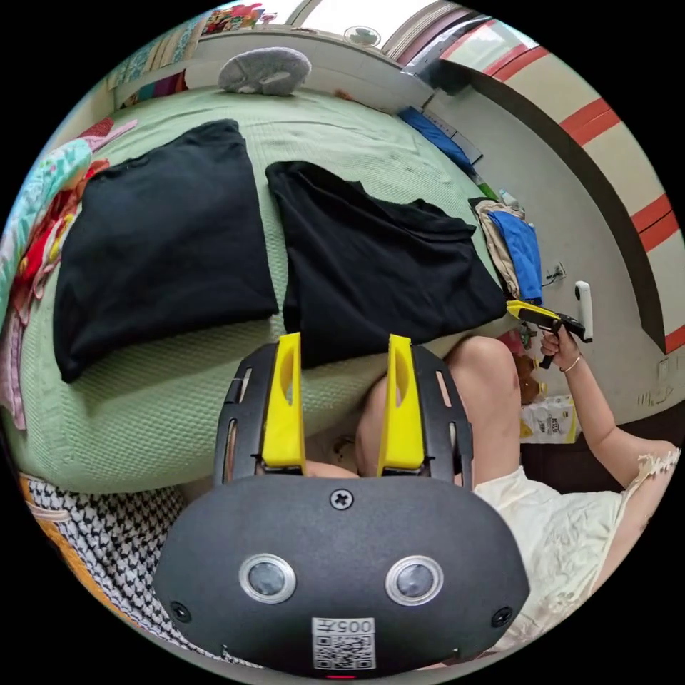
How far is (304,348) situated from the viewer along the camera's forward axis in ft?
0.687

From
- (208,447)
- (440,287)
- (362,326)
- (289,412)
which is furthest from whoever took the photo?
(440,287)

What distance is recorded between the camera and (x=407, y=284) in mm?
288

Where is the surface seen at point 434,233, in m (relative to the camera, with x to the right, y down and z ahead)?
(0.184, -0.236, 0.358)

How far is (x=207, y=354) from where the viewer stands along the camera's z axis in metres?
0.171

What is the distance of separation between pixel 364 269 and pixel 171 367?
10.21 inches

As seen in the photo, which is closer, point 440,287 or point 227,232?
point 227,232

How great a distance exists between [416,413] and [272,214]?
286 mm

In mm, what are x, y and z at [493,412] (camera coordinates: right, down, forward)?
(252, 115, 278)

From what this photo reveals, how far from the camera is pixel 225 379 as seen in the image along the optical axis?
0.176 metres

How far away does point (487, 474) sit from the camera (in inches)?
10.56

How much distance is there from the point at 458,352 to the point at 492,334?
0.205m

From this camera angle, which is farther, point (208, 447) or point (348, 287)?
point (348, 287)

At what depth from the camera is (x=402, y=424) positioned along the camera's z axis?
0.073 meters

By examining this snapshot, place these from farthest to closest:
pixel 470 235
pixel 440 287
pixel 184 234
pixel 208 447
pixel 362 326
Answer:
pixel 470 235 > pixel 440 287 > pixel 362 326 > pixel 208 447 > pixel 184 234

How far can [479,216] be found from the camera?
0.478m

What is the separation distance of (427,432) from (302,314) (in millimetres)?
171

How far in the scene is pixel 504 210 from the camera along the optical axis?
0.439m

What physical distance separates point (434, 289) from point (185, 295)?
33.6cm

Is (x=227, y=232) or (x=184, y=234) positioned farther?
(x=227, y=232)

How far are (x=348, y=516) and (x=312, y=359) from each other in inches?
7.11

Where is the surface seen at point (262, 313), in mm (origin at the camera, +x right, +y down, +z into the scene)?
(-82, -31, 183)

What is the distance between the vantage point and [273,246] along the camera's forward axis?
0.729 feet
